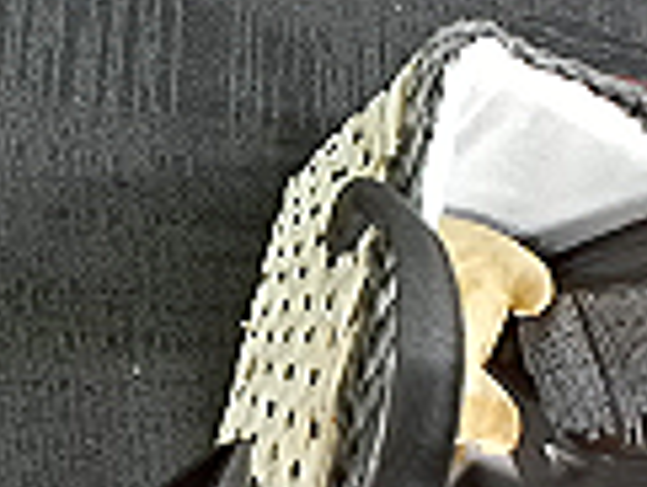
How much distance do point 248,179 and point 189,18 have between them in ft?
0.390

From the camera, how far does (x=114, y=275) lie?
0.282 m

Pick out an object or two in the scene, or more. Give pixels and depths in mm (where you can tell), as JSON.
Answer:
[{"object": "floor", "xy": [61, 264], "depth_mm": 273}, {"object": "basket", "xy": [307, 329]}]

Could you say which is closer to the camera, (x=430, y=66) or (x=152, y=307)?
(x=430, y=66)

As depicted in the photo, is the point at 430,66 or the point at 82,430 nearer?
the point at 430,66

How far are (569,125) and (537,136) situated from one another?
0.042 ft

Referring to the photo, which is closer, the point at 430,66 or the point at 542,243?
the point at 430,66

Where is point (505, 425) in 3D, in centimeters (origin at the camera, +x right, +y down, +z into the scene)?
(8.8, 8.8, 23.2)

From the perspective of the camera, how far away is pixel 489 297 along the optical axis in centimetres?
24.6

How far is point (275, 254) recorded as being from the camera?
274 mm

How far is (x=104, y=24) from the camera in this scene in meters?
0.308

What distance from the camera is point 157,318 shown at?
287mm

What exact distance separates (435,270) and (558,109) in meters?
0.122

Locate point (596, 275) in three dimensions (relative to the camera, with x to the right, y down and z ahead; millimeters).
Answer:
(135, 16, 241)

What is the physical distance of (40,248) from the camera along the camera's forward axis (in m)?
0.270

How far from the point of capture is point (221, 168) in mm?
317

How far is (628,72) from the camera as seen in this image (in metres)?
0.474

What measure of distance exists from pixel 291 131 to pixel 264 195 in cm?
5.2
